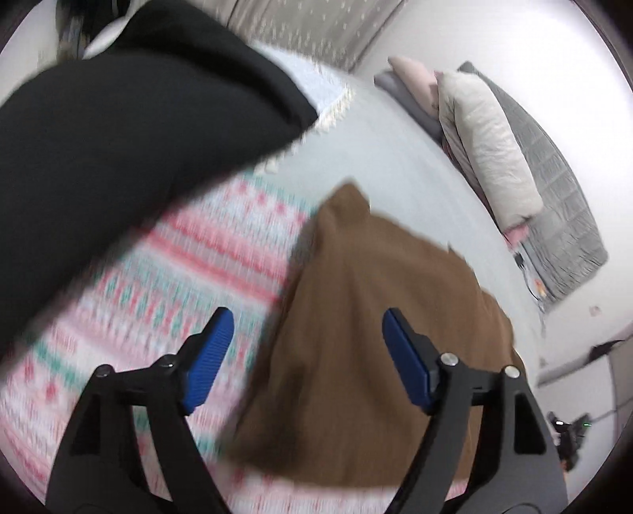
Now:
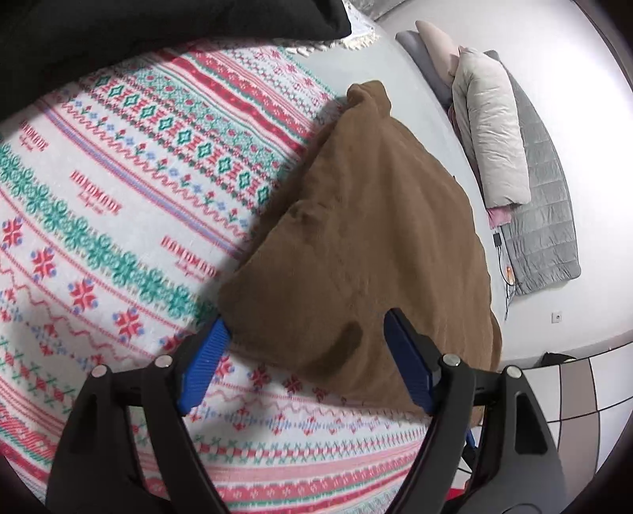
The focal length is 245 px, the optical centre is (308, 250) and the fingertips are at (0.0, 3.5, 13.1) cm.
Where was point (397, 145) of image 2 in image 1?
[375, 253]
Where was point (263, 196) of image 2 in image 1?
[249, 365]
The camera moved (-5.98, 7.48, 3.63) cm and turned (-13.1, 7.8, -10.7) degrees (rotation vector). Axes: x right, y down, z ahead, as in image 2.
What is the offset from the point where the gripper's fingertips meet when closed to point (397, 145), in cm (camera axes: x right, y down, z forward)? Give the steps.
Match in image 1: (375, 253)
Lens distortion: too large to triangulate
Depth by eye ≈ 22.8 cm
Right of the camera ≈ 9.4 cm
Down from the camera ≈ -11.1 cm
From the fingertips = (right, down, depth) − fingertips = (9.4, -11.1, 22.8) − (0.0, 3.5, 13.1) = (9.4, -14.6, 9.7) cm
Between the fingers? no
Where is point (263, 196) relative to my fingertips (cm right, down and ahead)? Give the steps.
Match in image 1: (249, 365)
Lens distortion: too large to triangulate
Depth by eye ≈ 16.7 cm
Right of the camera = (x − centre x) × depth / focal length = (263 − 308) × 16.7 / 245 = -3.1 cm
Down from the camera = (y − centre y) × depth / focal length = (196 − 250) × 16.7 / 245 = -3.7 cm
From the fingertips = (right, down, depth) − fingertips = (-3.1, -3.7, 16.7) − (0.0, 3.5, 13.1) = (-3.1, -7.2, 3.6) cm
Between the fingers? no
